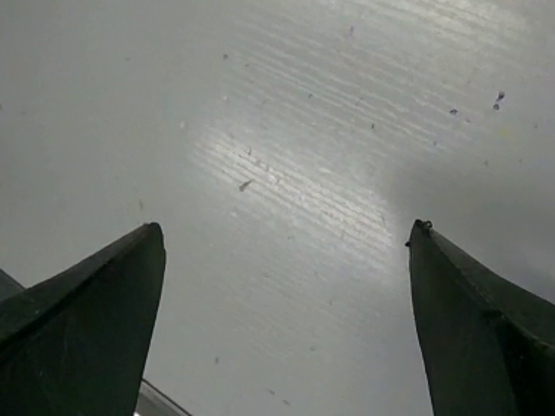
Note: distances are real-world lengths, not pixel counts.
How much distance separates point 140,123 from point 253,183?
0.219ft

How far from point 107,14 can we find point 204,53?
0.203 feet

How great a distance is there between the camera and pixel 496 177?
0.200 metres

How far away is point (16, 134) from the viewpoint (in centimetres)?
31.6

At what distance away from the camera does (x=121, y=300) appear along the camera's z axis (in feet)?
0.392

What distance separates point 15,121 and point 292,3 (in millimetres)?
174

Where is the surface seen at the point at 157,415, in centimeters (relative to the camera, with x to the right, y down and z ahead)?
(-5.6, 9.7, 28.3)

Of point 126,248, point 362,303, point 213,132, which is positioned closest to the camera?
point 126,248

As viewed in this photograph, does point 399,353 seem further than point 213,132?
No

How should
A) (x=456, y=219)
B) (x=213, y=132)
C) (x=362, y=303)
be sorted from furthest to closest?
1. (x=213, y=132)
2. (x=362, y=303)
3. (x=456, y=219)

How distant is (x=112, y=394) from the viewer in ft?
0.377

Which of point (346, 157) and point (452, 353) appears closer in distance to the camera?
point (452, 353)

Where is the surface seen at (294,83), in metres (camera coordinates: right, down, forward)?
(0.007, -0.051, 0.234)

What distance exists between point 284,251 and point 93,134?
11.7cm

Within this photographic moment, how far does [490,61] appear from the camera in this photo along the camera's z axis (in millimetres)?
197

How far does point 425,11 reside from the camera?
0.206 metres

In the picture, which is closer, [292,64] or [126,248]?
[126,248]

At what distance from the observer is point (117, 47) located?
0.277 metres

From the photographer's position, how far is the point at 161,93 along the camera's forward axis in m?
0.267

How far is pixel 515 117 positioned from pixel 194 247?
0.481 feet

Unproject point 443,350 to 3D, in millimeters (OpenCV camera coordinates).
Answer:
(32, 27, 112)

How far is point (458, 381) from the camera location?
0.330 feet

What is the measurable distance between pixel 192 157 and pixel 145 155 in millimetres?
27
